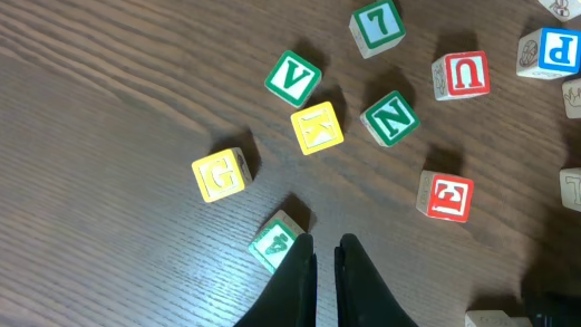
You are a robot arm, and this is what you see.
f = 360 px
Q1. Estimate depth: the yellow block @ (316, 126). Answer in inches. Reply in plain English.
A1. Along the camera's viewing axis, the yellow block @ (316, 126) is 9.9 in out.

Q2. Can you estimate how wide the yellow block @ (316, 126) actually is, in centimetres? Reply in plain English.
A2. The yellow block @ (316, 126) has a width of 2.9 cm.

